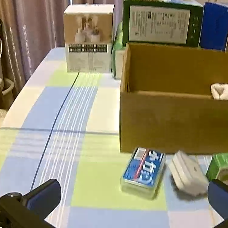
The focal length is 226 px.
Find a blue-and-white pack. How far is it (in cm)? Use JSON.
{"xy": [143, 171], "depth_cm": 34.8}
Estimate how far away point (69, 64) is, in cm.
62.3
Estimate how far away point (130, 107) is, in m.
0.35
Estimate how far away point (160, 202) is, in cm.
33.9
